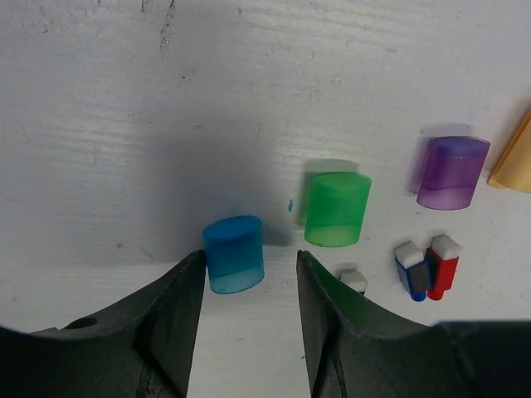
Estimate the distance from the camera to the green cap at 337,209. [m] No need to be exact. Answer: 0.14
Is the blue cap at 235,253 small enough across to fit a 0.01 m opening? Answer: nope
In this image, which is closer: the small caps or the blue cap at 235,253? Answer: blue cap
